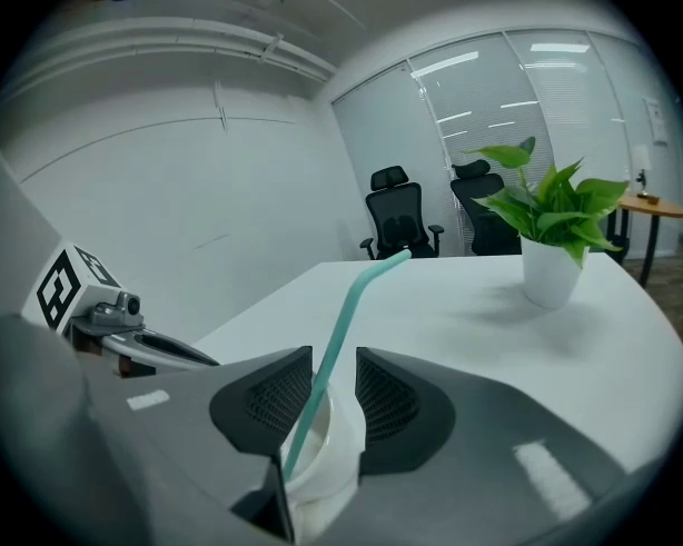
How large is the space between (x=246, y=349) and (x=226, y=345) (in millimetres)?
75

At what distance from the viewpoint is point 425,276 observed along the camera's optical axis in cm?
34.6

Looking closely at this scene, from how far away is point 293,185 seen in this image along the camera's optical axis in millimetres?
1582

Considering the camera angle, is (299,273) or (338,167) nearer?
(299,273)

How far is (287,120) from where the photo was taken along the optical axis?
4.805 ft

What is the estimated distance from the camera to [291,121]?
59.37 inches

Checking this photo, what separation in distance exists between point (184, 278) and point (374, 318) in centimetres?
135.2

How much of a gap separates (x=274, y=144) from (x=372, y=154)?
1.10m

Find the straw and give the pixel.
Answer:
[345, 320]

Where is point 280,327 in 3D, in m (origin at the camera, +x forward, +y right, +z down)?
(0.339, -0.129, 0.117)

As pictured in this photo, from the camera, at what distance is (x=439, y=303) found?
0.840 feet

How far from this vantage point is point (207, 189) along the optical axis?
101.8 centimetres

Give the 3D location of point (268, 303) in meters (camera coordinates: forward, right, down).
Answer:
(0.468, -0.214, 0.089)

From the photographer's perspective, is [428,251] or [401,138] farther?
[401,138]

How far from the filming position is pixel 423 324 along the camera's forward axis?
0.23m

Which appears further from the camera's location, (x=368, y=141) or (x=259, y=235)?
(x=368, y=141)

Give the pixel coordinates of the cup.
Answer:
[330, 453]

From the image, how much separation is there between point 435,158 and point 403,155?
1.145ft

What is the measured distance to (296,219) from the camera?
1629 millimetres
